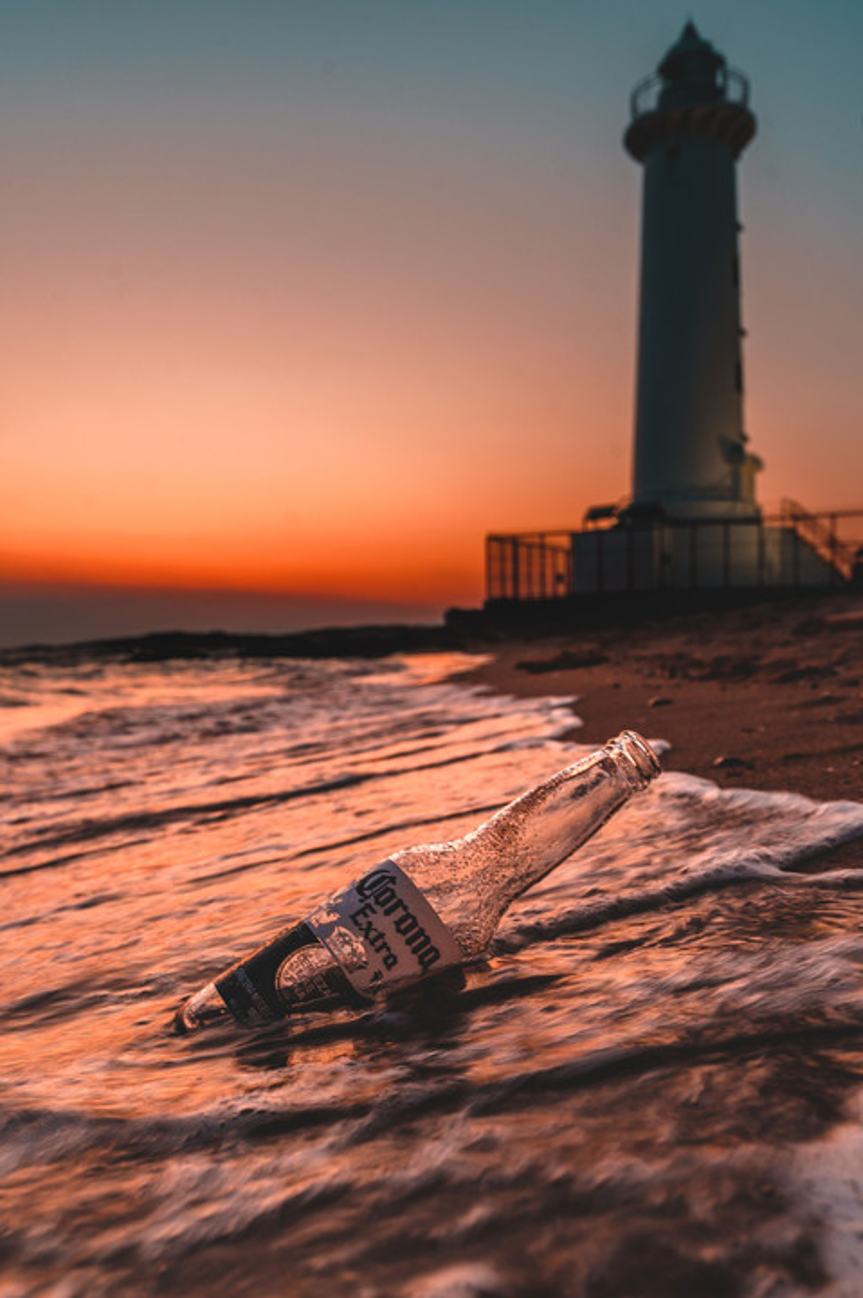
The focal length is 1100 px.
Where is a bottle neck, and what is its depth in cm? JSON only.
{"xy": [559, 815], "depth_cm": 51.8}
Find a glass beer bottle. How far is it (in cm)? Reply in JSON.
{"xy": [424, 900], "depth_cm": 45.9}
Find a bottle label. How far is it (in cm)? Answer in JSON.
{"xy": [384, 931], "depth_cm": 45.5}
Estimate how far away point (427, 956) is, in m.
0.457
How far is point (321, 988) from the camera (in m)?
0.475
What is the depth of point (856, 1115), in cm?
32.9
